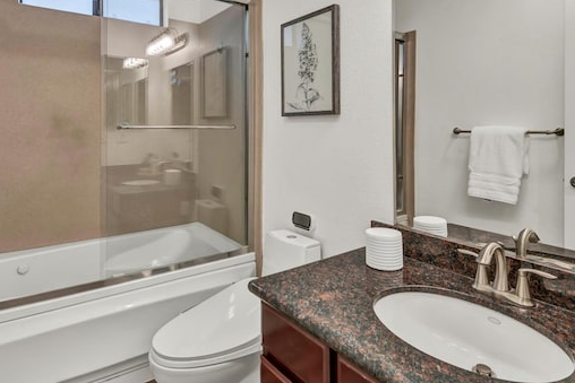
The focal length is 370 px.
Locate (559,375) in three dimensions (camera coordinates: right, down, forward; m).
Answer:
(0.53, 0.36, 0.74)

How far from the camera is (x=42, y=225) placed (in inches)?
88.9

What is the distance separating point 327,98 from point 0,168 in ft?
6.40

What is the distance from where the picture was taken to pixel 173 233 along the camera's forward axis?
223 cm

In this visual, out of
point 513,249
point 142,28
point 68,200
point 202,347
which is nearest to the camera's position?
point 513,249

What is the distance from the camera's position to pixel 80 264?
2.22 metres

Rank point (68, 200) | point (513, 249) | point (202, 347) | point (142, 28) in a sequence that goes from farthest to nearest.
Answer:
1. point (68, 200)
2. point (142, 28)
3. point (202, 347)
4. point (513, 249)

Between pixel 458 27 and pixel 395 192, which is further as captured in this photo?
pixel 395 192

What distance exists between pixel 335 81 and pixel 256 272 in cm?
122

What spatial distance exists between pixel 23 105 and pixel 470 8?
93.1 inches

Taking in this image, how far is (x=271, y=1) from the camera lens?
1.98m

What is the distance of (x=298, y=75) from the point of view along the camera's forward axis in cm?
180

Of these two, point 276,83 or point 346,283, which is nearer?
point 346,283

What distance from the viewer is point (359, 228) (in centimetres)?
156

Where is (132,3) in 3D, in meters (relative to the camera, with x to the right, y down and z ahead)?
(-0.81, -0.98, 1.94)

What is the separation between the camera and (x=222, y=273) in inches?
83.2

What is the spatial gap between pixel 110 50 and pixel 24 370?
1565 mm

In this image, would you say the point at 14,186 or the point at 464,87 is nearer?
the point at 464,87

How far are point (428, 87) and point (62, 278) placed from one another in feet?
7.07

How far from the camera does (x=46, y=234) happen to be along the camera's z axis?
89.5 inches

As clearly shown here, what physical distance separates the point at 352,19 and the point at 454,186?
79 centimetres

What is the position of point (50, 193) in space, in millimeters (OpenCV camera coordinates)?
(-1514, 15, 2287)

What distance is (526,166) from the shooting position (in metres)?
1.03
